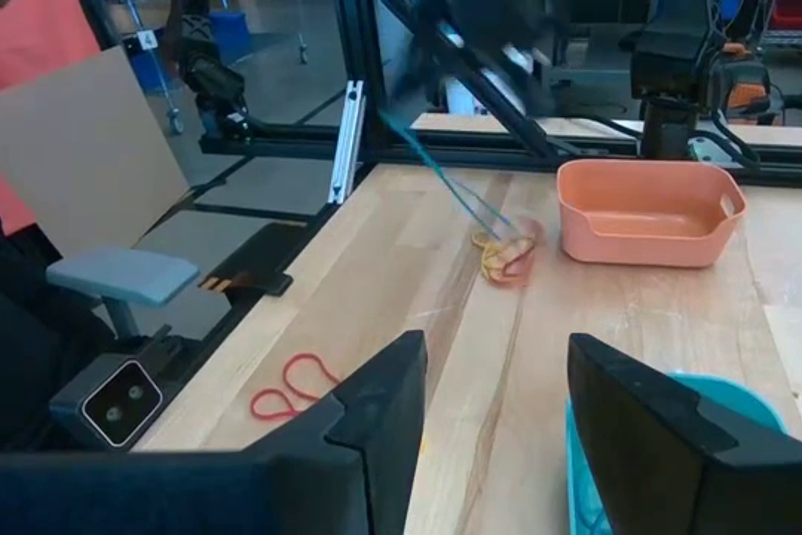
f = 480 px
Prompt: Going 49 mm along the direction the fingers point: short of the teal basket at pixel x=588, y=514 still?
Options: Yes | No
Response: Yes

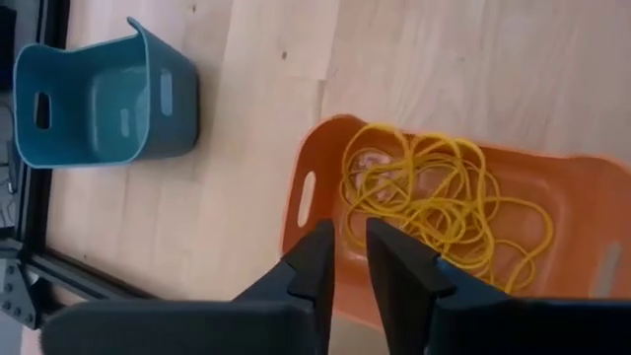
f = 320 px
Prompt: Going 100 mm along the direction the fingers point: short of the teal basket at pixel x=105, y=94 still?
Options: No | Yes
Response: Yes

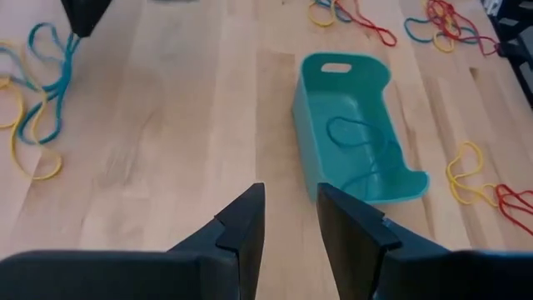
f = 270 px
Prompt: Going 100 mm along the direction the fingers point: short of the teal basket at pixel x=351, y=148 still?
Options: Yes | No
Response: Yes

